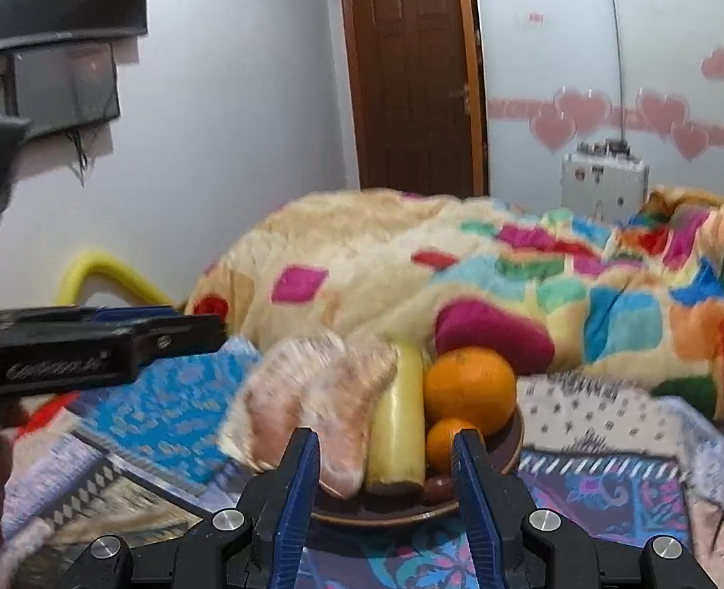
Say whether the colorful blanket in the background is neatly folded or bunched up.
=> The colorful blanket is bunched up in a loose heap.
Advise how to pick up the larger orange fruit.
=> Grip it gently around its sides.
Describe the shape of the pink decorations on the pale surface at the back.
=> The pink decorations are heart-shaped.
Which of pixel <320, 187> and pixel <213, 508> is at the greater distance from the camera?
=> Pixel <320, 187>, I'd say.
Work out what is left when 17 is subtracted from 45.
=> 28
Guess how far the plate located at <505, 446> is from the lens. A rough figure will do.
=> Around 0.24 m.
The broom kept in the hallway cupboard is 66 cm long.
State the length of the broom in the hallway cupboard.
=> 66 cm
